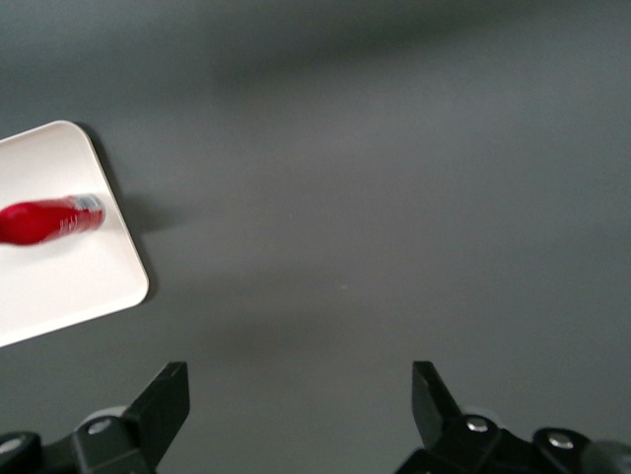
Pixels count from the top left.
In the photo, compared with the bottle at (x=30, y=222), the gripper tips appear lower.
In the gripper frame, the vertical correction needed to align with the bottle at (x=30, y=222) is 0.037m up.
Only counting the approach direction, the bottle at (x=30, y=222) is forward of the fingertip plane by 0.254m.
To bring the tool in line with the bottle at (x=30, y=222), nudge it left.
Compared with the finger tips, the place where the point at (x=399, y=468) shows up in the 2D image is lower.
